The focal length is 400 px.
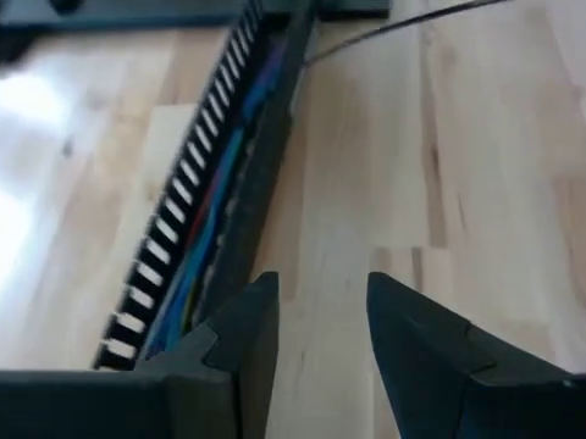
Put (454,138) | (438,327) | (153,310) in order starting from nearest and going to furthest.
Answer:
1. (438,327)
2. (153,310)
3. (454,138)

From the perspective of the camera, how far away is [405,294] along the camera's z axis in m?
0.09

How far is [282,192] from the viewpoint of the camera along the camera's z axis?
275 millimetres

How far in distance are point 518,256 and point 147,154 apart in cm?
27.2

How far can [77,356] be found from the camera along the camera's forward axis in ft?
0.80

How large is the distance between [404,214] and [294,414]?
135mm

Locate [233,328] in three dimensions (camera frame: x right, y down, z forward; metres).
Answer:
(-0.011, 0.020, 0.072)

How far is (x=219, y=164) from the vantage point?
0.27 m

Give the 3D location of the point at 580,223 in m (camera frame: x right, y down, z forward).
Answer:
(0.168, 0.003, 0.232)

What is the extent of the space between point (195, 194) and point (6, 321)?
16.0cm

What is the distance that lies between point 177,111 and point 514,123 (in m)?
0.26

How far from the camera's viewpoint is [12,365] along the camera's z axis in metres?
0.25

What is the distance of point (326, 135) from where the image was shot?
11.48 inches

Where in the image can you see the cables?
(211, 220)

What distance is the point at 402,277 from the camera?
234mm

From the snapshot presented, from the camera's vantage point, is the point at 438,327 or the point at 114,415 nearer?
the point at 114,415

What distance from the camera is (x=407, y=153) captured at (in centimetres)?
27.4

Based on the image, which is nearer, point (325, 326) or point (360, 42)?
point (325, 326)
